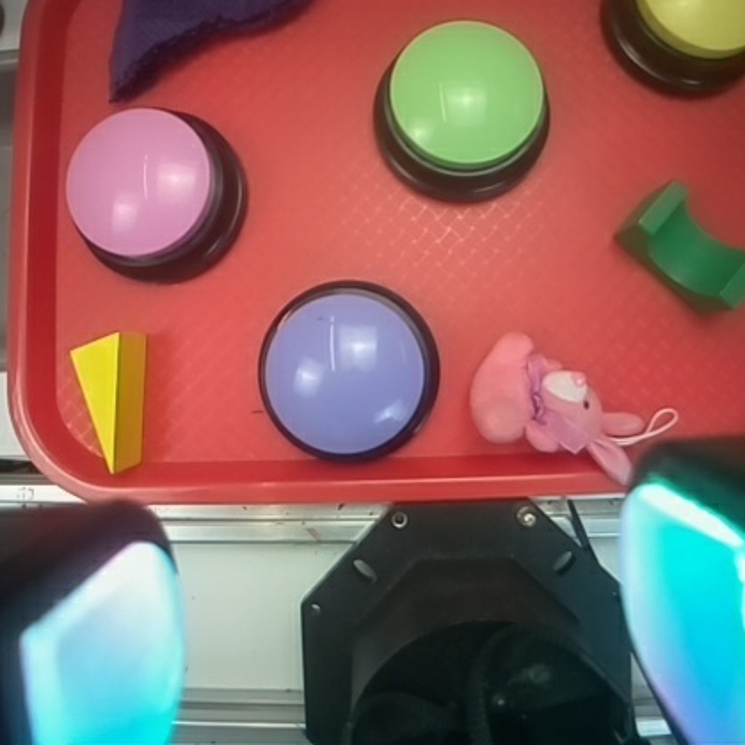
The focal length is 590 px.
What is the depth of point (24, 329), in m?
0.272
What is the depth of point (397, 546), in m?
0.272
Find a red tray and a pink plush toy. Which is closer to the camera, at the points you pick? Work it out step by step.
Red tray: pixel (530, 260), depth ≈ 29.5 cm
Pink plush toy: pixel (523, 397), depth ≈ 26.7 cm
Compare the depths: 26.7 < 29.5
Closer to the camera: pink plush toy
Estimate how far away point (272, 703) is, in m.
0.275
